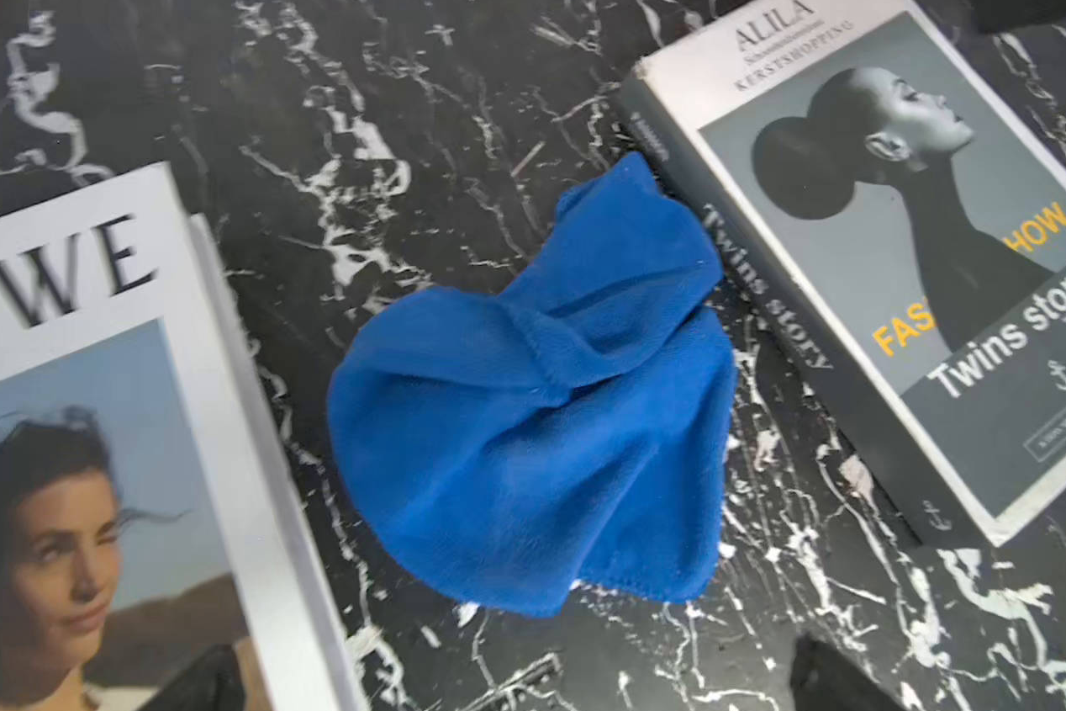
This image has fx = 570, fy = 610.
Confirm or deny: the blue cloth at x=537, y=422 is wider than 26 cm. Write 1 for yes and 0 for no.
0
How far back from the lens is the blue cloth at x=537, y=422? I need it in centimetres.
24.2 cm.
